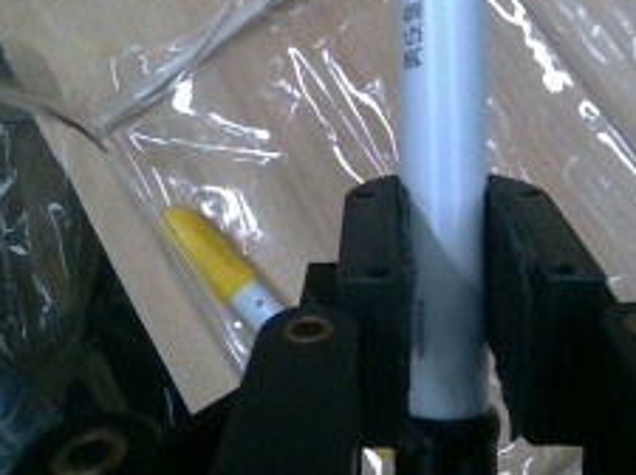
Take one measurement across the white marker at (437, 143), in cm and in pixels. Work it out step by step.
True span ≈ 1.5 cm
Endpoints: (399, 144), (484, 143)
Apparent span = √((484 − 399)² + (144 − 143)²) = 85 px
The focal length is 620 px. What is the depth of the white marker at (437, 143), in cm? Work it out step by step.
Depth = focal length × true span ÷ apparent span = 620 × 1.5 ÷ 85 = 10.9 cm
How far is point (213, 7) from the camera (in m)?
0.281
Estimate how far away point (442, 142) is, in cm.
10.3
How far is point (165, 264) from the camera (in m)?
0.266
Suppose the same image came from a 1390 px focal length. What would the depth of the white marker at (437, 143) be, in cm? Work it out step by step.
Depth = focal length × true span ÷ apparent span = 1390 × 1.5 ÷ 85 = 24.5 cm
